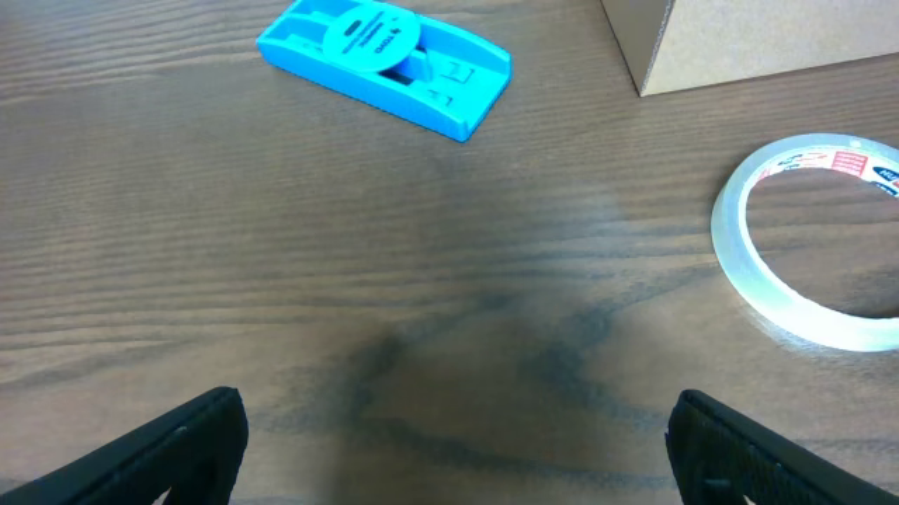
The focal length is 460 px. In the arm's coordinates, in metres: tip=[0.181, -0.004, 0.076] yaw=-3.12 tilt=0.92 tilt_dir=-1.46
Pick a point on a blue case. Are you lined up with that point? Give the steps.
Blue case: at (375, 51)
Where the gripper would land if lowered straight down: (478, 443)
Offset right in the picture ≈ -0.047 m
Offset up in the picture ≈ 0.186 m
Picture right, in the arm's axes = (cos(yaw), sin(yaw)) = (cos(-3.12), sin(-3.12)) = (-1.000, -0.022)
Picture up, in the arm's axes = (-sin(yaw), cos(yaw)) = (0.022, -1.000)
Move = offset right × picture right + offset up × picture up = -0.047 × (-1.000, -0.022) + 0.186 × (0.022, -1.000) = (0.051, -0.185) m
New position = tip + move = (0.181, -0.004) + (0.051, -0.185) = (0.232, -0.189) m
Length of the move = √(0.051² + (-0.185)²) = 0.192 m
Lined up (within 0.02 m)? 0.192 ≥ 0.02, so no
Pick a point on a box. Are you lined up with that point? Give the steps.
Box: at (697, 42)
Where the gripper would land if lowered straight down: (478, 443)
Offset right in the picture ≈ 0.109 m
Offset up in the picture ≈ 0.171 m
Picture right, in the arm's axes = (cos(yaw), sin(yaw)) = (cos(-3.12), sin(-3.12)) = (-1.000, -0.022)
Picture up, in the arm's axes = (-sin(yaw), cos(yaw)) = (0.022, -1.000)
Move = offset right × picture right + offset up × picture up = 0.109 × (-1.000, -0.022) + 0.171 × (0.022, -1.000) = (-0.105, -0.173) m
New position = tip + move = (0.181, -0.004) + (-0.105, -0.173) = (0.076, -0.177) m
Length of the move = √((-0.105)² + (-0.173)²) = 0.202 m
Lined up (within 0.02 m)? 0.202 ≥ 0.02, so no
